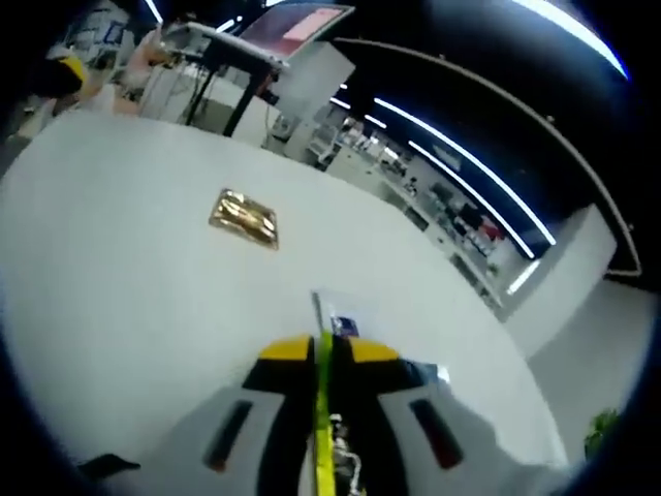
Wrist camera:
[request] Along the viewing direction, how far away is the shiny gold foil packet at column 243, row 218?
[reply] 7.6 in
[request] Which is nearest the camera out of the point at column 151, row 221 and the point at column 200, row 375?
[reply] The point at column 200, row 375
[request] Could you estimate how far the point at column 175, row 234 is from the camera?
[reply] 5.0 in
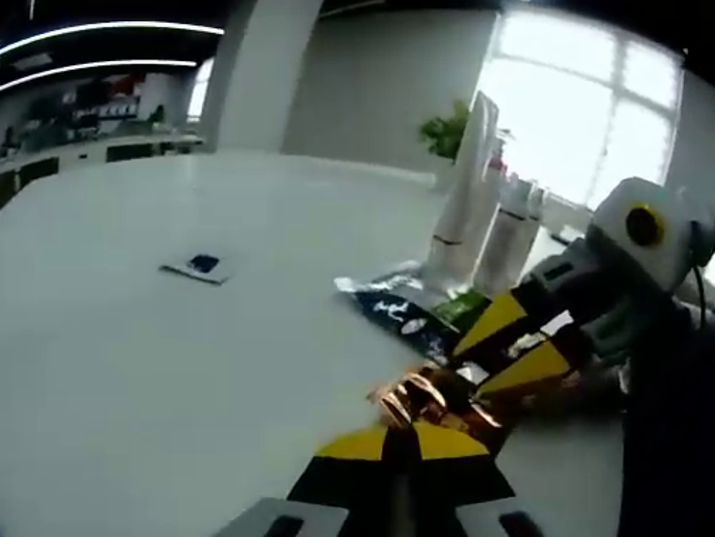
[request] Along the viewing direction, how far away is the point at column 493, row 81?
[reply] 82.4 in
[request] Which is nearest the camera out of the tall white tube at column 462, row 199 and the crumpled gold foil sachet at column 420, row 394?
[reply] The crumpled gold foil sachet
[request] Could you estimate how far the point at column 475, row 520 is from the camera?
[reply] 1.8 in
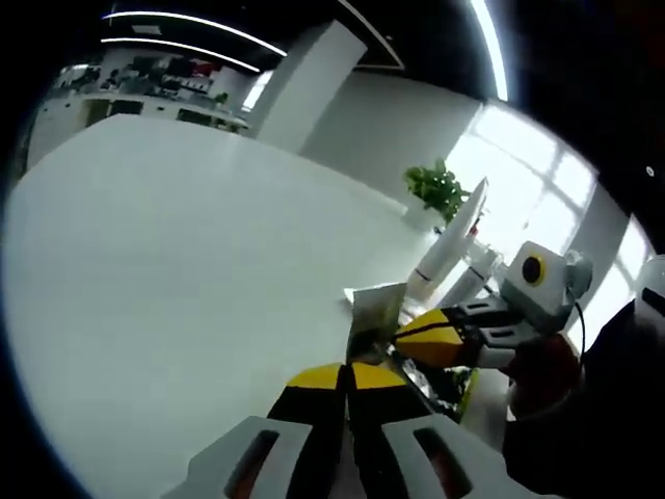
[request] Along the viewing direction, how far away is the small silvery sachet at column 376, row 310?
[reply] 5.0 in
[request] Which is nearest the camera out of the point at column 437, row 97 and the green plant at column 437, row 189?
[reply] The green plant at column 437, row 189
[request] Could you estimate how far the point at column 243, row 193 is from the camera?
[reply] 11.1 in
